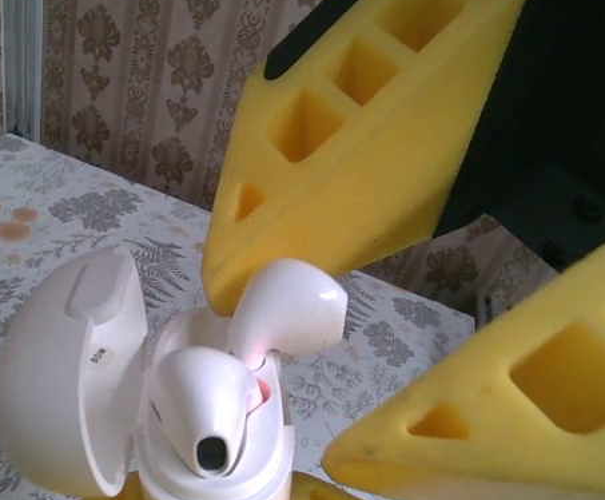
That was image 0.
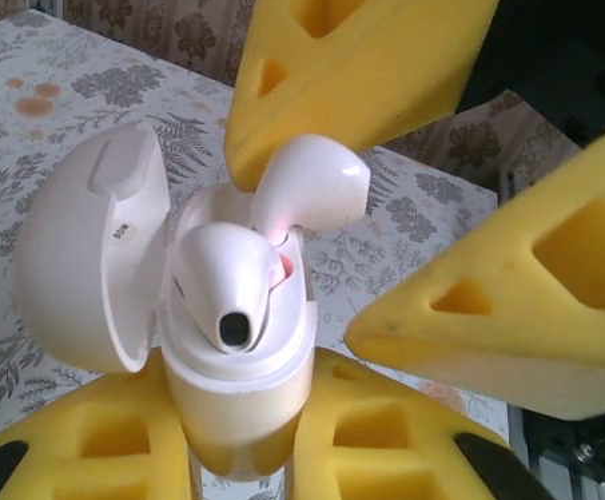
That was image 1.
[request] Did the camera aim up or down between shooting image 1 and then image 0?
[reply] up
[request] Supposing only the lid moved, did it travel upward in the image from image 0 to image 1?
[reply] yes
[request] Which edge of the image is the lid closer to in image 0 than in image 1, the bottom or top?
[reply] bottom
